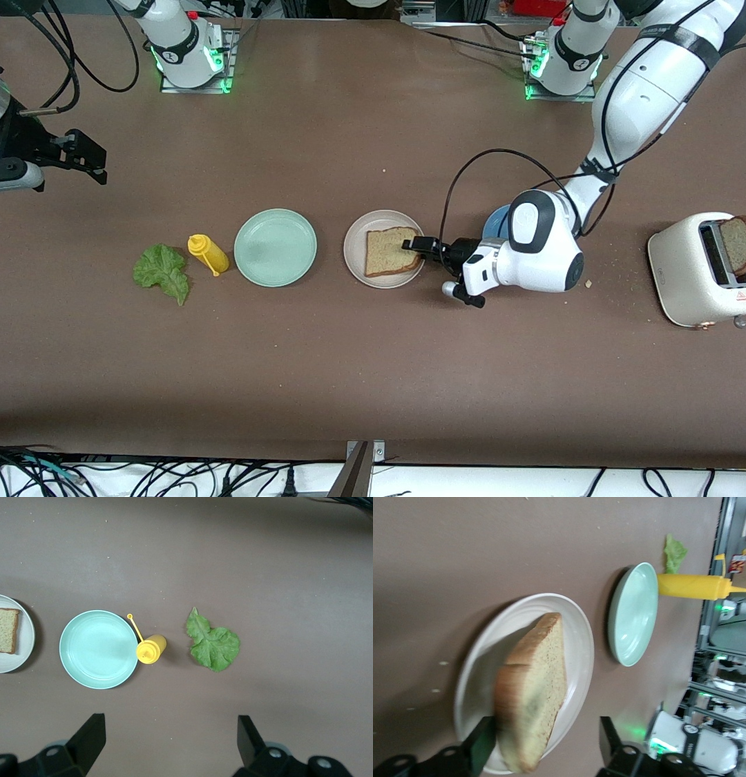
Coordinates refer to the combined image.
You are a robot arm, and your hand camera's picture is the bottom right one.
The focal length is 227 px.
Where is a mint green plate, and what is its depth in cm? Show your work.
Position in the image: (634, 614)
Edges: (622, 664), (643, 563)
Size in pixels = √((643 - 622)² + (664 - 563)²) = 103 px
True size ≈ 19.3 cm
Distance from the camera = focal length · true size / size in pixels = 227 · 19.3 / 103 = 42.5 cm
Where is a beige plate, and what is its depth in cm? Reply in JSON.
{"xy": [579, 634], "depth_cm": 30.9}
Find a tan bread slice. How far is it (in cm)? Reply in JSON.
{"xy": [530, 701], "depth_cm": 18.5}
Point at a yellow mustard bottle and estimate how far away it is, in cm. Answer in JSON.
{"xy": [691, 585], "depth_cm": 47.5}
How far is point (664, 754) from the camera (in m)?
0.104
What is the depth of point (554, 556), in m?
0.265
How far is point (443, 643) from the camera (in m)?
0.185
